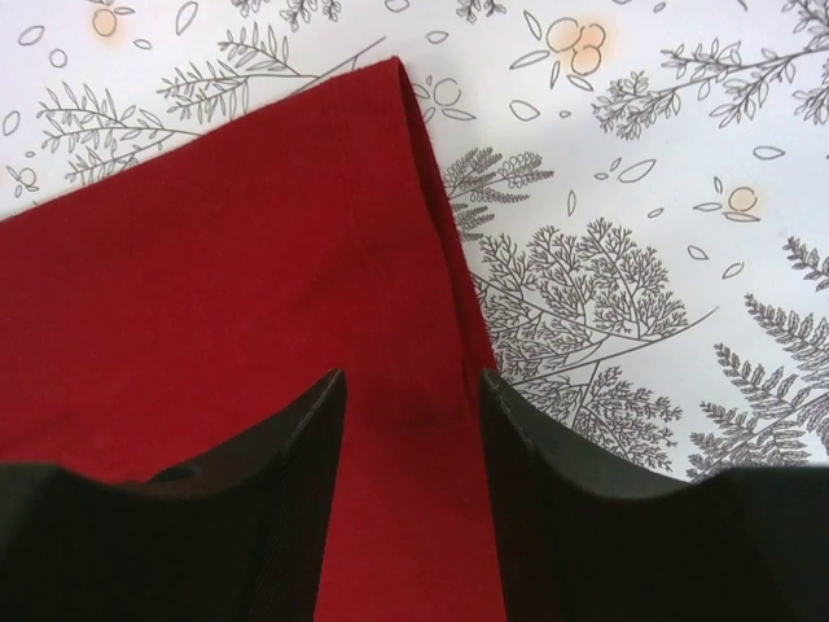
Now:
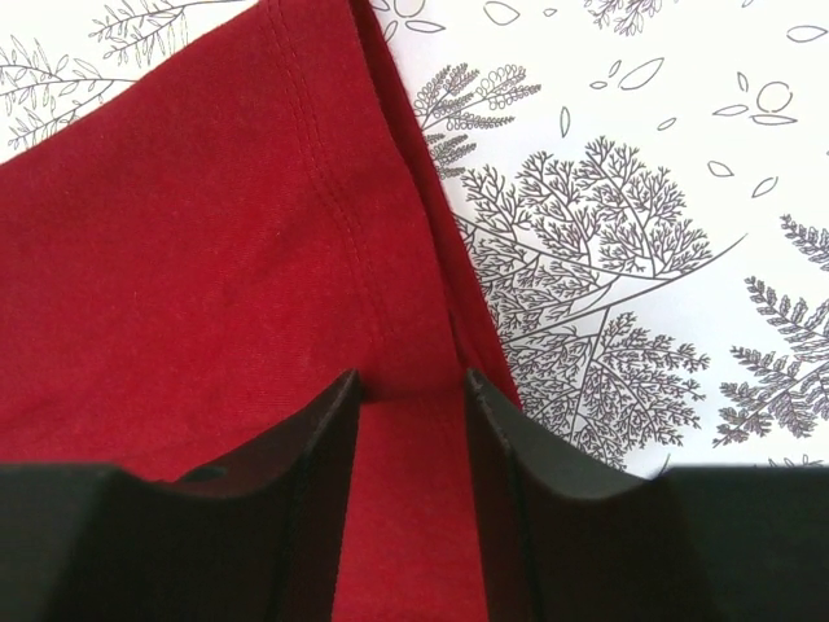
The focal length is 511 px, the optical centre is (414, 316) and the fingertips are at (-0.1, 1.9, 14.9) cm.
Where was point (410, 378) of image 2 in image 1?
[420, 413]
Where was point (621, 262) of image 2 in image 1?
[611, 324]
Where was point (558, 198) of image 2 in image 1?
[562, 266]
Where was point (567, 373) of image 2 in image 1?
[559, 417]
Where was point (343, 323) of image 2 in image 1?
[365, 359]
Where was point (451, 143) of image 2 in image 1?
[473, 212]
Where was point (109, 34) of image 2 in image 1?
[176, 92]
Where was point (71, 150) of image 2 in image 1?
[127, 191]
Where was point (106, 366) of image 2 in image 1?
[134, 385]
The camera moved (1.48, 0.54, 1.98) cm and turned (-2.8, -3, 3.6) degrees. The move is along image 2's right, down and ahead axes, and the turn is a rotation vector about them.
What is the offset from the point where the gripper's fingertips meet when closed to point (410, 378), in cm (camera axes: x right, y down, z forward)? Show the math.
Match in image 1: (420, 413)
Lens distortion: small
With the camera's turn undone = (420, 413) rotated by (2.8, 3, -3.6) degrees = (452, 386)
Shift in x = 452 - 410 = 42 px
Pixels from centre = 452 - 414 = 38 px
Depth = (focal length * move right - pixels from centre * move ahead) / shift = (511 * 1.48 - 38 * 1.98) / 42 = (756.28 - 75.24) / 42 = 681.04 / 42 = 16.2 cm
Right of the camera = (x - centre x) * depth / focal length = (410 - 414) * 16.2 / 511 = -0.1 cm
Down from the camera = (y - centre y) * depth / focal length = (378 - 316) * 16.2 / 511 = 2.0 cm
From the fingertips = (right, down, depth) - fingertips = (-0.1, 2.0, 16.2) - (-0.1, 1.9, 14.9) = (0.0, 0.1, 1.3) cm
Would closing now pinch that exact spot? maybe
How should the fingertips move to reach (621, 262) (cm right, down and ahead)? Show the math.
Match in image 1: (611, 324)
Lens distortion: small
With the camera's turn undone = (611, 324) rotated by (2.8, 3, -3.6) degrees = (642, 285)
Shift in y = 285 - 262 = 23 px
Pixels from centre = 285 - 316 = -31 px
Depth = (focal length * move down - pixels from centre * move ahead) / shift = (511 * 0.54 - (-31) * 1.98) / 23 = (275.94 - (-61.38)) / 23 = 337.32 / 23 = 14.7 cm
Right of the camera = (x - centre x) * depth / focal length = (621 - 414) * 14.7 / 511 = 6.0 cm
Down from the camera = (y - centre y) * depth / focal length = (262 - 316) * 14.7 / 511 = -1.6 cm
From the fingertips = (right, down, depth) - fingertips = (6.0, -1.6, 14.7) - (-0.1, 1.9, 14.9) = (6.1, -3.5, -0.2) cm
Would closing now pinch that exact spot? no
